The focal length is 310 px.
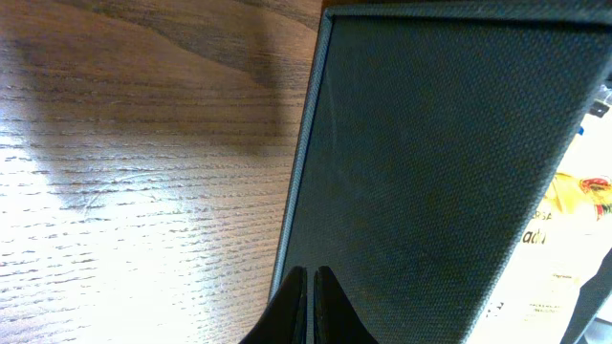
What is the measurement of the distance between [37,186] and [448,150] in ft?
0.355

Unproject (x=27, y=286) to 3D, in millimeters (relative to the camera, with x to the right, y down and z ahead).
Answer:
(-86, 35, 94)

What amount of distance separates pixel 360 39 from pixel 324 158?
4.2cm

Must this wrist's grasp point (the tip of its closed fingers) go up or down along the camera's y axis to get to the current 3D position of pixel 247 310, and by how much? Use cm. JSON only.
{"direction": "down", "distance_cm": 3.3}

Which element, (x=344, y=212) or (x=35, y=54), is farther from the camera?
(x=344, y=212)

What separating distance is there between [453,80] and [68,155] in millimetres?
102

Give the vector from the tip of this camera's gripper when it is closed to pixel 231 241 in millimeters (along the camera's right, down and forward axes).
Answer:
(-30, -6, 31)

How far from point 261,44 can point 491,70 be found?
67mm

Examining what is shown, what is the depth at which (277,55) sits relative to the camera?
0.104m

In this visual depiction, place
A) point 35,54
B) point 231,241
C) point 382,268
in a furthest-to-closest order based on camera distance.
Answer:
point 231,241
point 382,268
point 35,54

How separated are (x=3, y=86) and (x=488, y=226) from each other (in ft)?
0.379

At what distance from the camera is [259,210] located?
0.128 meters

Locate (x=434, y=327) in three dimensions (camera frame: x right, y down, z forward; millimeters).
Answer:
(33, 41, 82)

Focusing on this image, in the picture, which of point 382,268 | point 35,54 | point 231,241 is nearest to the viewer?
point 35,54

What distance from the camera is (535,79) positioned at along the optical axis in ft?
0.185

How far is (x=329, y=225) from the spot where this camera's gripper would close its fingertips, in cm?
2.7

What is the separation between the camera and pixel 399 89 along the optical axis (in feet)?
0.281

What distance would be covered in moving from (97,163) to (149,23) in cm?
4.3

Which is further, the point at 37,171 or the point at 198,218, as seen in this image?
the point at 198,218

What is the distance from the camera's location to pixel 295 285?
79 millimetres

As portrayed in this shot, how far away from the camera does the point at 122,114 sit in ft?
0.288

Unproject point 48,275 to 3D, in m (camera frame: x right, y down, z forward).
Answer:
(-0.081, 0.032, 0.096)

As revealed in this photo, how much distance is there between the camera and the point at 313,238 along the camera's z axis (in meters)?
0.126

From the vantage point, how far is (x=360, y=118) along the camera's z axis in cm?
10.0

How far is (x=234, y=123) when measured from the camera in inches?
4.18

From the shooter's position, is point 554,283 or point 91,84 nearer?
point 91,84

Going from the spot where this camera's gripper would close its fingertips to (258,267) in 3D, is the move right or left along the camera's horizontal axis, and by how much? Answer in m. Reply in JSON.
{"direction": "left", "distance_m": 0.022}
